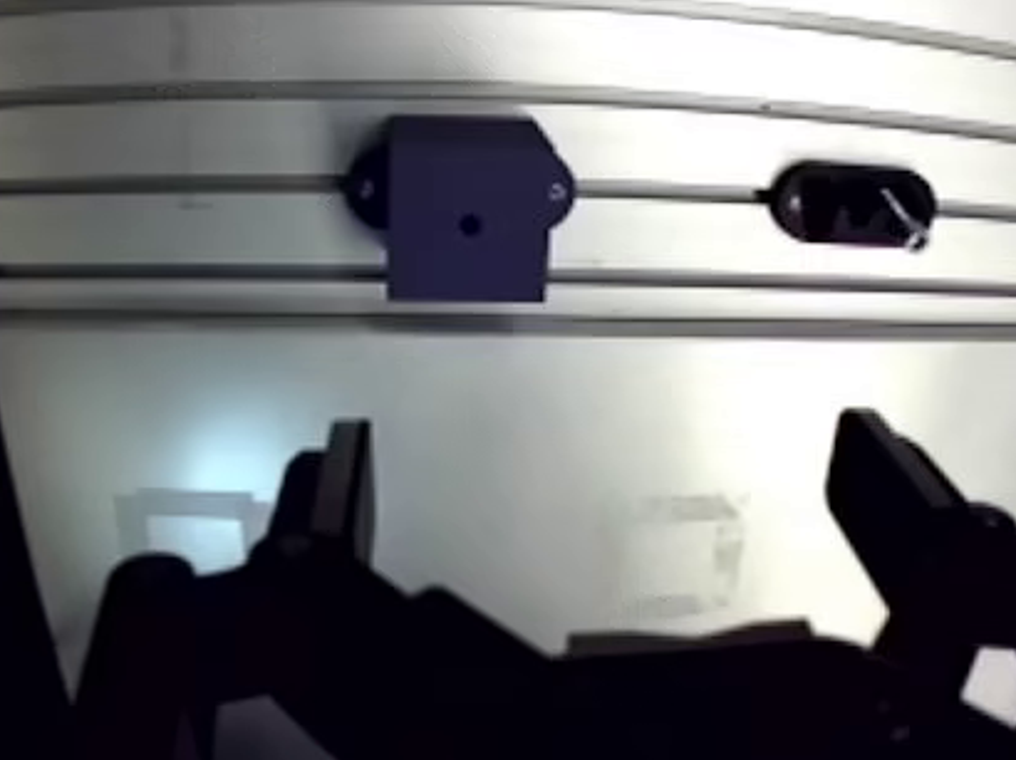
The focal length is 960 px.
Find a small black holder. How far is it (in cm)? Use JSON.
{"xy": [459, 184], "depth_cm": 42.3}
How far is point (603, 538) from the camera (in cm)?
57.5
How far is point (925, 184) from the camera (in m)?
0.49
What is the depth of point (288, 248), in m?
0.50
